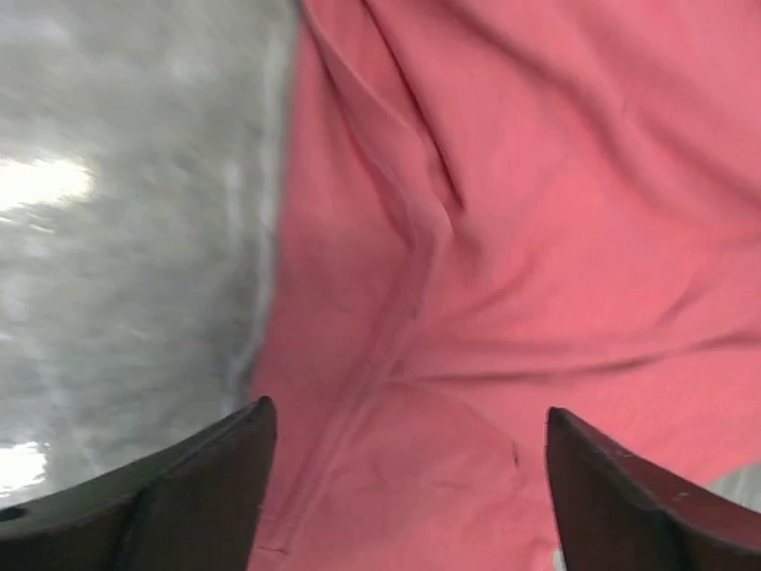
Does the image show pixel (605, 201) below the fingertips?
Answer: no
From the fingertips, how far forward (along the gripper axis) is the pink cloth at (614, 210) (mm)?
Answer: approximately 167 millimeters
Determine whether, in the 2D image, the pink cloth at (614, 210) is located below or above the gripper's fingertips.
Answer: above
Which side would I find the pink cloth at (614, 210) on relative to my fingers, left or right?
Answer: right
